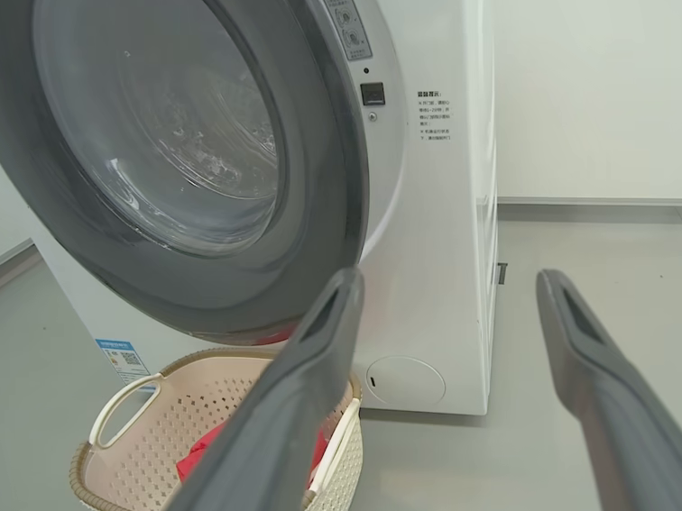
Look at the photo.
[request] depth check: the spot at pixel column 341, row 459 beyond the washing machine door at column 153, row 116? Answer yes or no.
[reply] No
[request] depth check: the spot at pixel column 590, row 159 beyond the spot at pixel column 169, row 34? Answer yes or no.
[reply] Yes
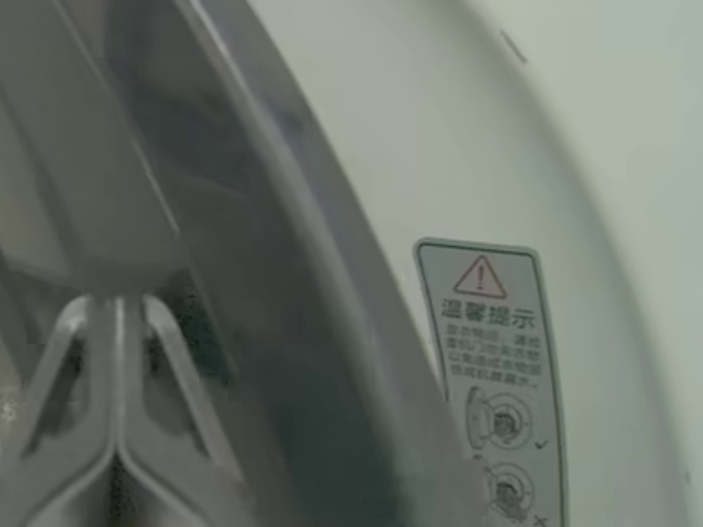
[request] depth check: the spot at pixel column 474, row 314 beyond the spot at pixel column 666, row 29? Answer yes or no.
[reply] Yes
